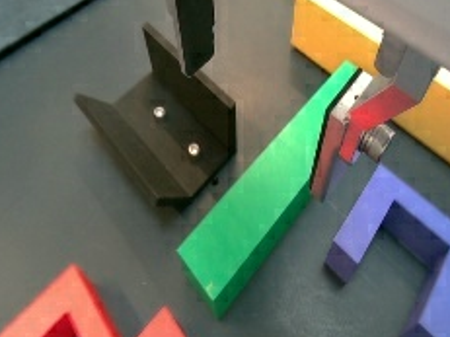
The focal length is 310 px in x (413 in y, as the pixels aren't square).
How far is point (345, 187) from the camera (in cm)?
26.3
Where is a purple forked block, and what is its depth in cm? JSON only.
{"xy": [445, 326], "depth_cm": 18.4}
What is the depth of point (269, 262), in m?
0.24
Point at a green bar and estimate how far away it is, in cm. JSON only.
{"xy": [232, 242], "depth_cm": 20.5}
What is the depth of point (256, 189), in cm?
22.2
